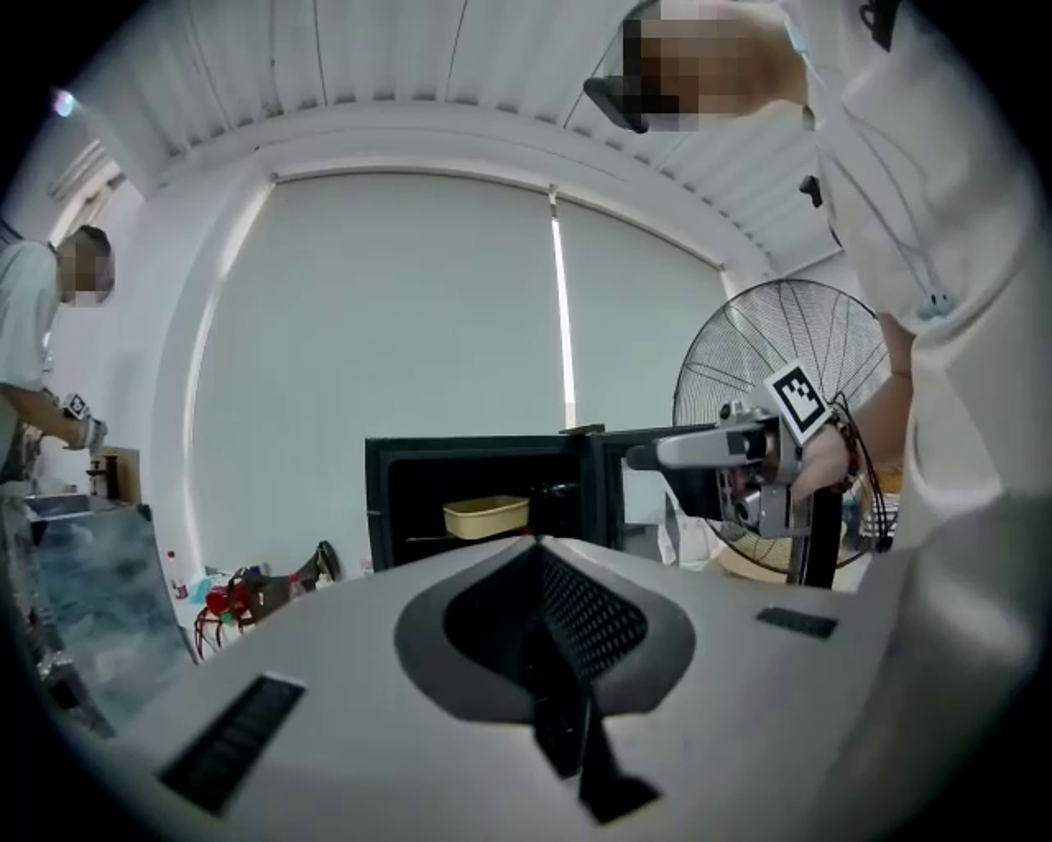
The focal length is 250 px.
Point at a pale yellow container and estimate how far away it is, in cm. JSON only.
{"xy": [485, 517], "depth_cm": 39.7}
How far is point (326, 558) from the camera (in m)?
0.677
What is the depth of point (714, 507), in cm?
21.6
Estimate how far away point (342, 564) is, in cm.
72.6
